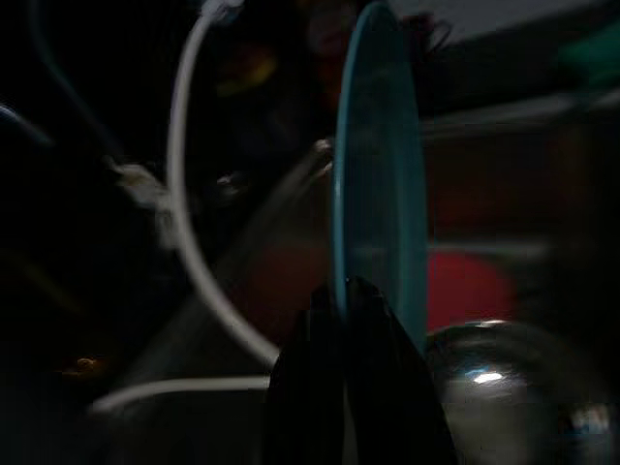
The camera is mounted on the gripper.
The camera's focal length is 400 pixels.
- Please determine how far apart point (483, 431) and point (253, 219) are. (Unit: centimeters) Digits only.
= 31.7
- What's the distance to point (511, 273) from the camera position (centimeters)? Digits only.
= 50.0
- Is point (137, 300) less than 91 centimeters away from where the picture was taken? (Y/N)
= Y
